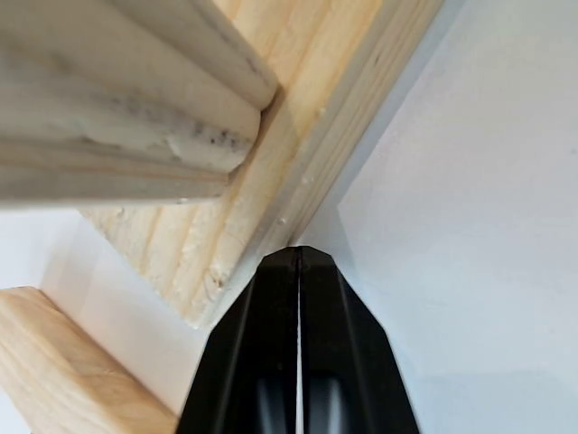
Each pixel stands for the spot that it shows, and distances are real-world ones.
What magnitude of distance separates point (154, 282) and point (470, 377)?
113 millimetres

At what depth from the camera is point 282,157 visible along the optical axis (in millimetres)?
75

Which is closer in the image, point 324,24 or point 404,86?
point 324,24

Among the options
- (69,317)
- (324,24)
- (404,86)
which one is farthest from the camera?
(69,317)

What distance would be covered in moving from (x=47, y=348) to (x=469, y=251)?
0.189m

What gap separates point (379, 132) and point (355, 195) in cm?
2.3

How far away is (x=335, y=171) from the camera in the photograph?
0.096 meters

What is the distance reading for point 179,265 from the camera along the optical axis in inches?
3.74

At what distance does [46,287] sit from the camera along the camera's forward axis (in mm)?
173

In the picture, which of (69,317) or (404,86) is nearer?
(404,86)

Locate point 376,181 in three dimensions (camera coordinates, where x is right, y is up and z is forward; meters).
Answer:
(0.028, 0.019, 0.094)

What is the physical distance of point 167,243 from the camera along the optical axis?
96 millimetres

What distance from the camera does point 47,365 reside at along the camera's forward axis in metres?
0.130

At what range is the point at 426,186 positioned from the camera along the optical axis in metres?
0.089

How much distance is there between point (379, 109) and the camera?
0.093m

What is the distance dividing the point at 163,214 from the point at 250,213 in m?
0.036

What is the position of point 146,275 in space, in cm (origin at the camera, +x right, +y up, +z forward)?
(-5.8, -1.5, 10.7)

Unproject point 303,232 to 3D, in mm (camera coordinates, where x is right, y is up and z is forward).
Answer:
(3, 1, 103)

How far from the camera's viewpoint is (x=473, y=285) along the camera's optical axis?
0.086m

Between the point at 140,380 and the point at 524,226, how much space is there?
0.568ft

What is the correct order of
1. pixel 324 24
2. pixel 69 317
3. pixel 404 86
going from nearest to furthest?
1. pixel 324 24
2. pixel 404 86
3. pixel 69 317

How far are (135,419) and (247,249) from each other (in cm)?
10.0
